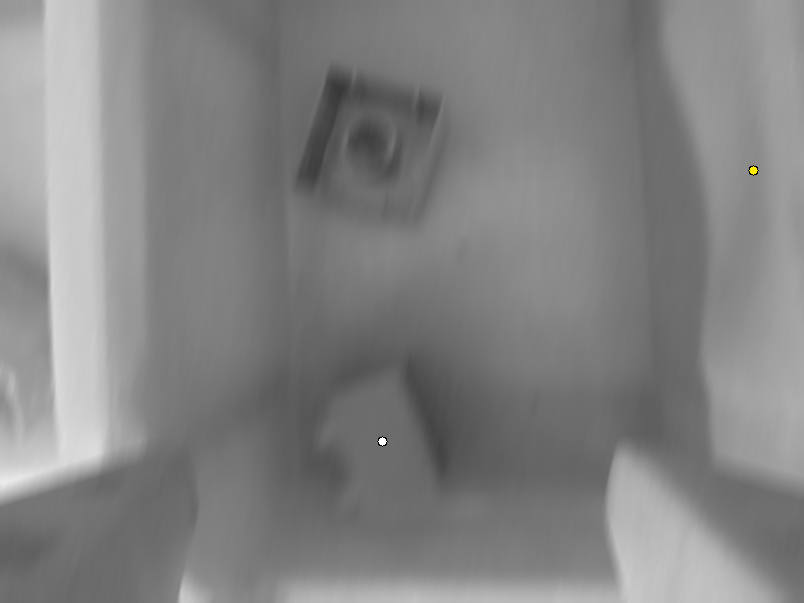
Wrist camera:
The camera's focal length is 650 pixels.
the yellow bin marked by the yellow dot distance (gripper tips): 79 millimeters.
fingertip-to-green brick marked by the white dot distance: 55 millimeters.
